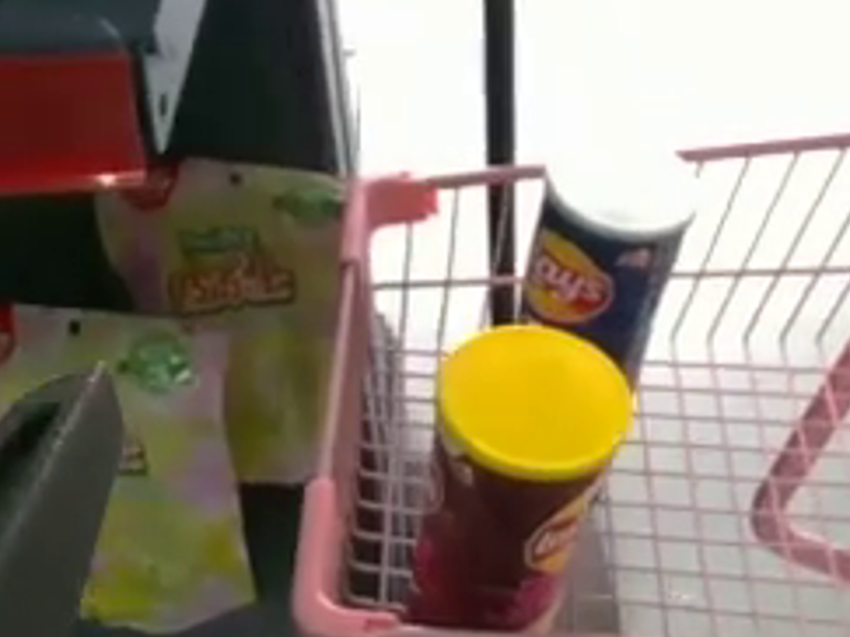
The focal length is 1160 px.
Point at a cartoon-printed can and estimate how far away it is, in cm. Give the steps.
Location: (617, 194)
Edges: (541, 226), (666, 272)
Apparent size = √((666 − 541)² + (272 − 226)²) = 133 px
Actual size ≈ 5.8 cm
Distance from the camera = focal length × actual size ÷ apparent size = 1160 × 5.8 ÷ 133 = 50.6 cm
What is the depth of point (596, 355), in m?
0.421
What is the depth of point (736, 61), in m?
2.088
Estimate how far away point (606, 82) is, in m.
2.039
